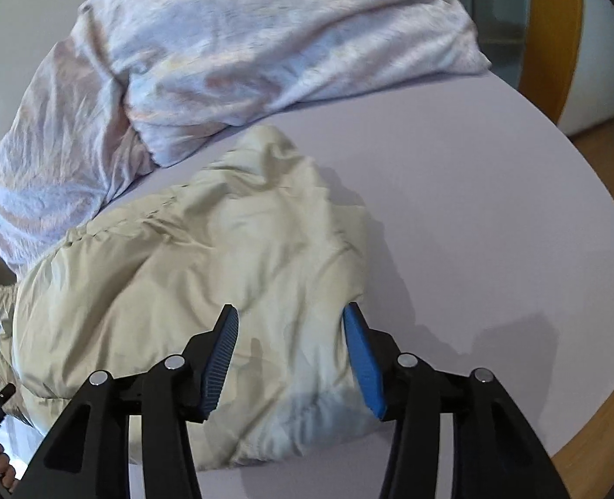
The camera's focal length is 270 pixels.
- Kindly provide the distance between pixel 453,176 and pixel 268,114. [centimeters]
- 27.4 cm.
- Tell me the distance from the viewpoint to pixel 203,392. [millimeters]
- 66 mm.
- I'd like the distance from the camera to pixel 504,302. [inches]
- 7.3 in.
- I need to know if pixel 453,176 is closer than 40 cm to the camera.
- Yep.
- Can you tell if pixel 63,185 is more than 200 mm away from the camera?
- Yep.
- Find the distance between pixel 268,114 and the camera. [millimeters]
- 363 mm.
